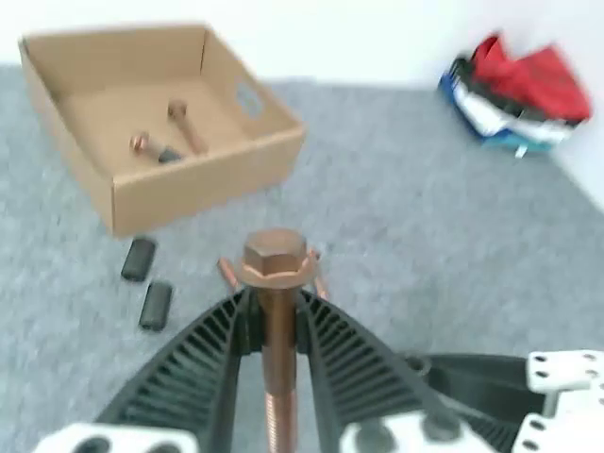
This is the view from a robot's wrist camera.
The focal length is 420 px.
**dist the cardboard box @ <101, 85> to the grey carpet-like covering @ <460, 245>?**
42.6 centimetres

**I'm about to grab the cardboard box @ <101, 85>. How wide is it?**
20.1 centimetres

